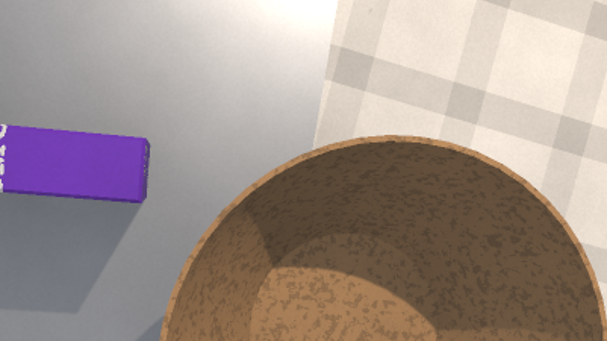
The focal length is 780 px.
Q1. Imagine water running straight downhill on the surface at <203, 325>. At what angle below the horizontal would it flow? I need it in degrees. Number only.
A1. 63

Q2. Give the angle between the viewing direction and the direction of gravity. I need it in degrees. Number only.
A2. 10

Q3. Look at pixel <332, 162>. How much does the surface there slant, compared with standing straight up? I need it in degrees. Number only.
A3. 21

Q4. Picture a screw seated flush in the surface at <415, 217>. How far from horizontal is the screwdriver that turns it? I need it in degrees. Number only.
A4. 30

